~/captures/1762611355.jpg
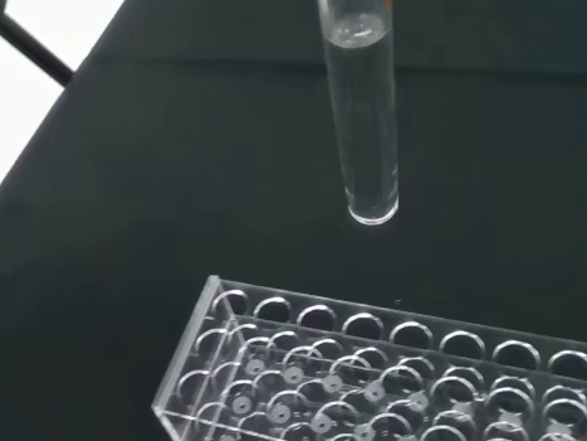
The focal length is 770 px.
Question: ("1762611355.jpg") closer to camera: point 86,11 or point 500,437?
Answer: The closer one is point 500,437.

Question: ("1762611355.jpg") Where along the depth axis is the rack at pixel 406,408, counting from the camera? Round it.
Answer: About 42 centimetres from the camera.

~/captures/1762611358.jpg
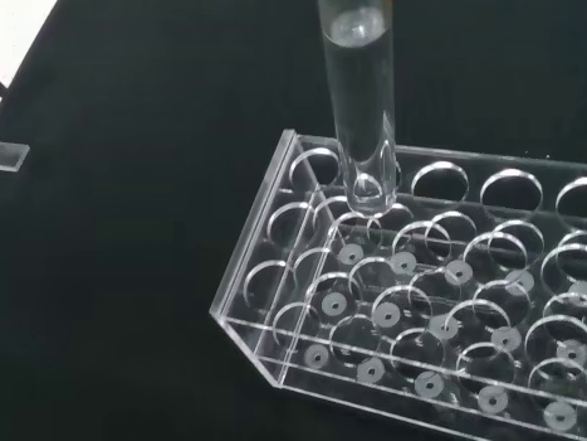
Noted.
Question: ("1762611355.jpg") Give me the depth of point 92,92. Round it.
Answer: Somewhere near 66 centimetres.

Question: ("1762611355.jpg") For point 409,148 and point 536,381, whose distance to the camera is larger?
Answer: The more distant is point 409,148.

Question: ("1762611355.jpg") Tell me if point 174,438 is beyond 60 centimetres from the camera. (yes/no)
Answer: No.

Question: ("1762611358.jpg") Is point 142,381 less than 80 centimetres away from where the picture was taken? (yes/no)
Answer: Yes.

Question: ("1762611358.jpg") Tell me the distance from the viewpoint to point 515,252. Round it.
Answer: Roughly 32 centimetres from the viewpoint.

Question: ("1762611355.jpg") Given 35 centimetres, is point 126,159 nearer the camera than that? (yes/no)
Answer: No.

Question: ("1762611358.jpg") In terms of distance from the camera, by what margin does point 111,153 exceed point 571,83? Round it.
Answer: Close to 6 centimetres.

